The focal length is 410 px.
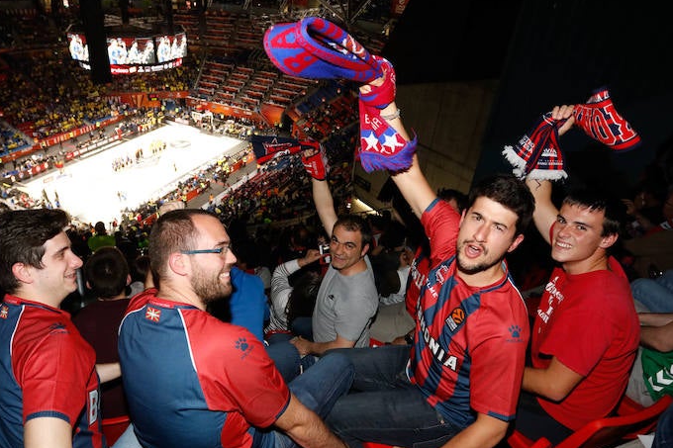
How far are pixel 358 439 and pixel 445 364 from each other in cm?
77

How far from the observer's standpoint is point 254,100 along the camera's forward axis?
3256 centimetres

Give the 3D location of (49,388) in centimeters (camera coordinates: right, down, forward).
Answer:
(-130, 74, 175)

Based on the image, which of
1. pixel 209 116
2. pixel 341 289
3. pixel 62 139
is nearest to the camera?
pixel 341 289

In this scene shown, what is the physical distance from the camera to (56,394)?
5.76 feet

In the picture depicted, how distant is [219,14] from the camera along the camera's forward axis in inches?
1453

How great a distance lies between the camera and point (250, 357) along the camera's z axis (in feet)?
6.35

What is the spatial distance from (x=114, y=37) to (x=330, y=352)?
24.4 metres

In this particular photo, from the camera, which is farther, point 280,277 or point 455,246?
point 280,277

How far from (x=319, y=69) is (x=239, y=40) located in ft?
122

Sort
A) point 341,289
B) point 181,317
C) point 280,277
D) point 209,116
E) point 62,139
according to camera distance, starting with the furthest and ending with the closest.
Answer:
point 209,116 → point 62,139 → point 280,277 → point 341,289 → point 181,317

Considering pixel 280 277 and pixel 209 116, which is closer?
pixel 280 277

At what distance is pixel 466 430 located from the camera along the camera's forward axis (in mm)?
2111

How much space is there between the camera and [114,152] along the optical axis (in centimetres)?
2594

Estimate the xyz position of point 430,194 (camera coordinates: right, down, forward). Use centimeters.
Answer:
(69, -22, 314)

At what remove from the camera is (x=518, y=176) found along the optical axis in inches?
134

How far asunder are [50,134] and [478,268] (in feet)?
98.4

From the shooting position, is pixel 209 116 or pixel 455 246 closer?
pixel 455 246

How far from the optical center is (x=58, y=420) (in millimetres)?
1709

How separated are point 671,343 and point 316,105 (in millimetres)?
30572

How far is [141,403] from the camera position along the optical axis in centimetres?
193

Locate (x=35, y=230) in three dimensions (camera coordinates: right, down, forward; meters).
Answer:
(-1.76, 0.04, 2.26)

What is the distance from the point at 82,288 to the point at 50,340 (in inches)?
160
